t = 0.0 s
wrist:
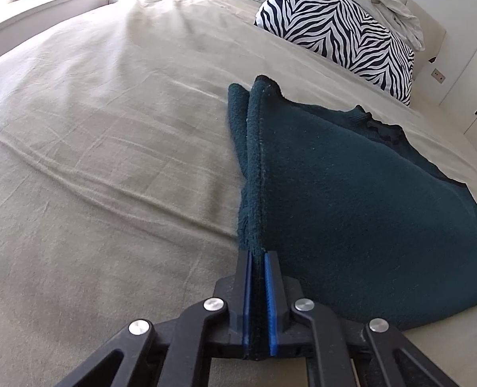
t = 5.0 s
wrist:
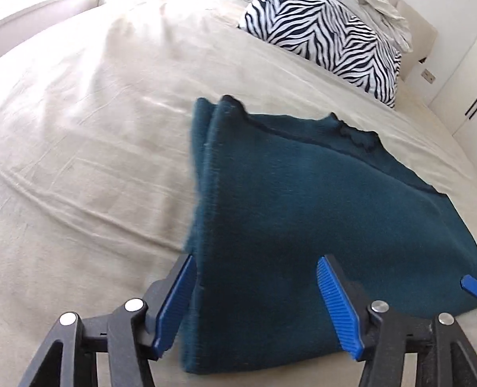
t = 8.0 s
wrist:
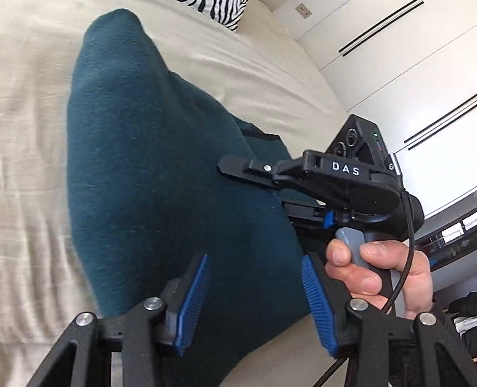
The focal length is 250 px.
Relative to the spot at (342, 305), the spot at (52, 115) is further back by 76 millimetres.
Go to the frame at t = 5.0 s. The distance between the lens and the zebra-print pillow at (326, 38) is 611 millimetres.
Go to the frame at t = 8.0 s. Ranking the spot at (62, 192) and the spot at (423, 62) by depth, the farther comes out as the spot at (423, 62).
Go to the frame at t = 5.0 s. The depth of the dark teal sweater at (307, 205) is 217 millimetres.
